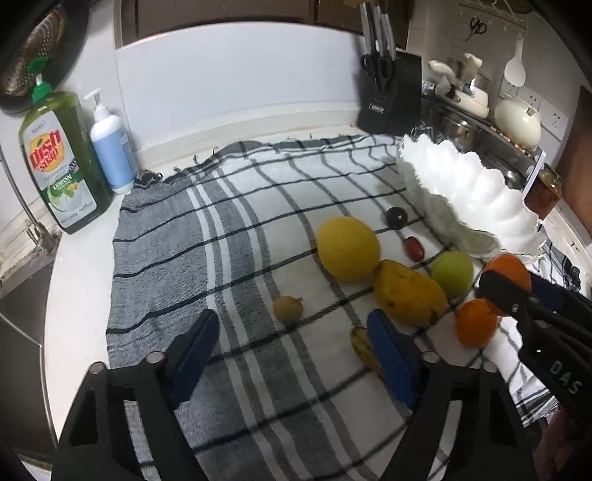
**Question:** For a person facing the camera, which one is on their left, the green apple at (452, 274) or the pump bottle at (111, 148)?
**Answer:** the green apple

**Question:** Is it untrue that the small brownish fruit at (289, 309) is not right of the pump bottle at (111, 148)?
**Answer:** yes

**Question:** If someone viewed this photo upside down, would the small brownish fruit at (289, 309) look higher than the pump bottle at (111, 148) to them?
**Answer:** yes

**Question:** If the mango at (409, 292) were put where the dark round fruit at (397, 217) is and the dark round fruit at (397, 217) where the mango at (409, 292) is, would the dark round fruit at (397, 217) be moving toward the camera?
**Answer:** yes

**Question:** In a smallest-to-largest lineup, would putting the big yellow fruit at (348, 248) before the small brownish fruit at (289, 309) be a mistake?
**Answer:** yes

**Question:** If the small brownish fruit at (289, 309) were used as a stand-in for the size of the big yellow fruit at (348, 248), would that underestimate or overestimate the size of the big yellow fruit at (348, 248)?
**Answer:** underestimate

